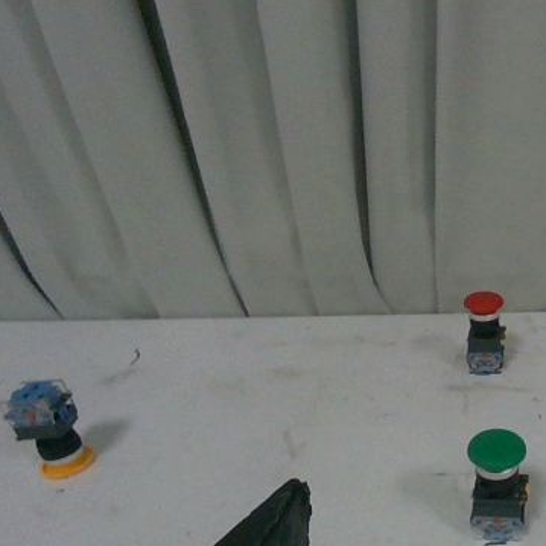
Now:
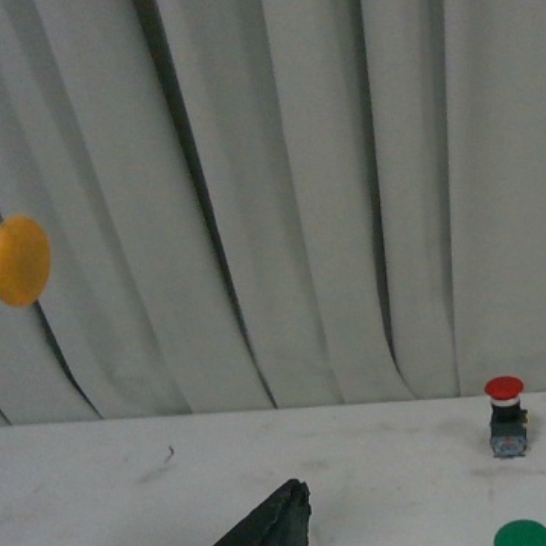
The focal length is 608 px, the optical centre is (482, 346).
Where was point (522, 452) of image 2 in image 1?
[498, 369]
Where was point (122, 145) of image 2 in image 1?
[78, 15]
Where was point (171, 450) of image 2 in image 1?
[137, 353]
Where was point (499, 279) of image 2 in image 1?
[484, 191]
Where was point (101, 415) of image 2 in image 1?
[62, 316]
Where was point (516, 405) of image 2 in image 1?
[495, 321]
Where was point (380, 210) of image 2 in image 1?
[363, 109]
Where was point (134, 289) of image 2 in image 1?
[96, 182]
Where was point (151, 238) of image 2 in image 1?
[114, 124]
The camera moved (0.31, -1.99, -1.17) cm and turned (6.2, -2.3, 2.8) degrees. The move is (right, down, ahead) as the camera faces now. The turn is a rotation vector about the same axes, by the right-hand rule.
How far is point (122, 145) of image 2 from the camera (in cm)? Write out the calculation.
Same point in image 1: (78, 15)
Lens distortion: too large to triangulate
Depth by eye: about 57.4 cm
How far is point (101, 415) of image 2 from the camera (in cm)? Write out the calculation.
Same point in image 1: (62, 316)
Lens distortion: too large to triangulate
Depth by eye: about 75.8 cm
